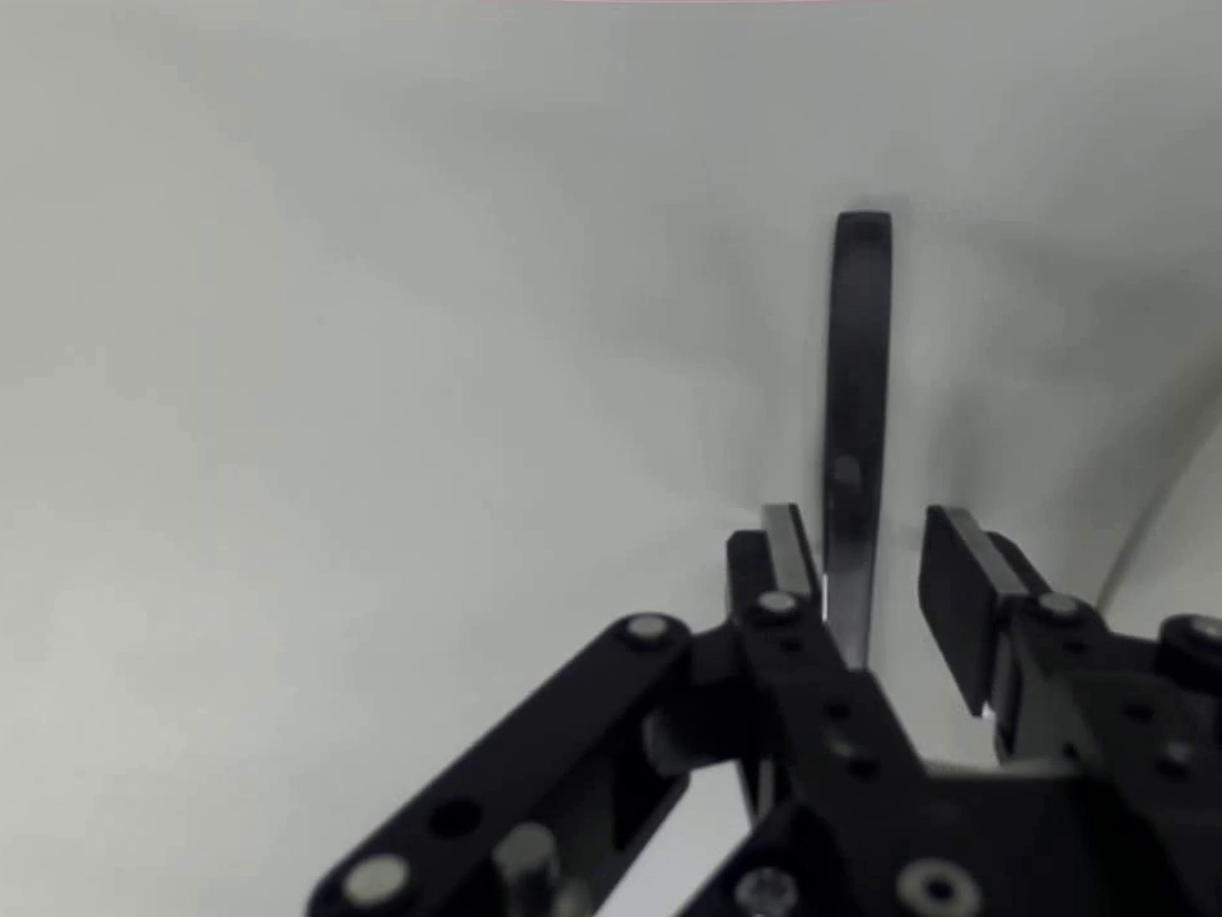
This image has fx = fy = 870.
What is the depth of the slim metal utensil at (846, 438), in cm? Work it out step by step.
Real size ≈ 1.2 cm
Edges: (823, 437), (885, 440)
Apparent size = √((885 - 823)² + (440 - 437)²) = 62 px
Depth = focal length × real size / apparent size = 870 × 1.2 / 62 = 16.8 cm
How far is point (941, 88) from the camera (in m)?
0.154
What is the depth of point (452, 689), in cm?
19.0
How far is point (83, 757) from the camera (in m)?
0.199
